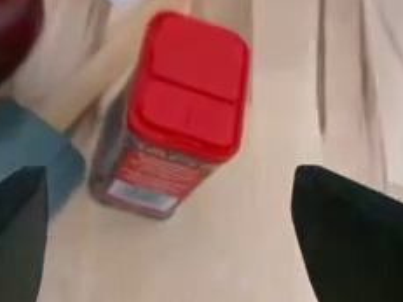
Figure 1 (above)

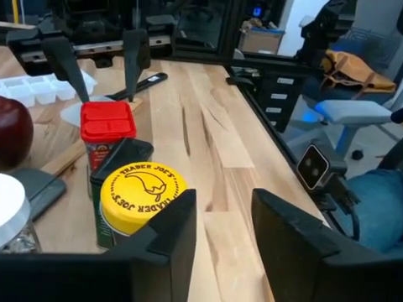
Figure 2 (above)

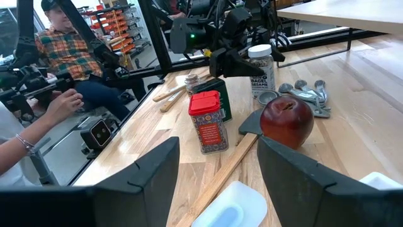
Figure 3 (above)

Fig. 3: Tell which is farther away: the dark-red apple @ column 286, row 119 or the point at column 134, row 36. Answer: the point at column 134, row 36
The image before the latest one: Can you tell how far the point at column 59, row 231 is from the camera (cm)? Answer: about 24.8 cm
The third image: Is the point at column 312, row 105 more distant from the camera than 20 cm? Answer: yep
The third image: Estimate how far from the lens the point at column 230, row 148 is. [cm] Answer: about 33.3 cm
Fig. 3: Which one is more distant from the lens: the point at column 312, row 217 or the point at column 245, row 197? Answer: the point at column 245, row 197
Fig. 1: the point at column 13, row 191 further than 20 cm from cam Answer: nope
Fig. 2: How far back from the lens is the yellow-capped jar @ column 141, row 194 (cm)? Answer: about 14.7 cm
